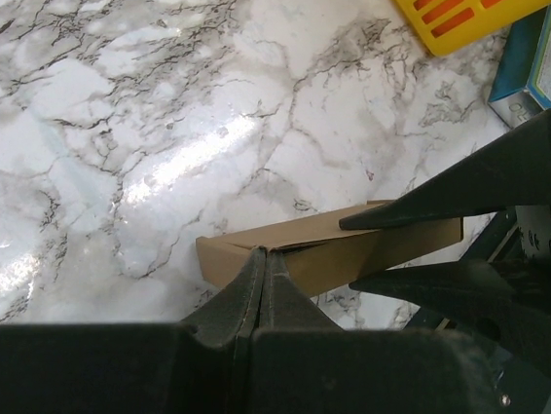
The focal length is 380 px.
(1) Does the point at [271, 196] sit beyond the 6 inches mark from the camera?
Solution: yes
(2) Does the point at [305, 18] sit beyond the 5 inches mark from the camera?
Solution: yes
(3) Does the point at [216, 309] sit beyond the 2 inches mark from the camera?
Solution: yes
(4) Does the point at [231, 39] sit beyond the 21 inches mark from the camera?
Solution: no
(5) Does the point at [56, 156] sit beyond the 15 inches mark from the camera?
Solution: no
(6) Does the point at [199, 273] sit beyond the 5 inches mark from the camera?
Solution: yes
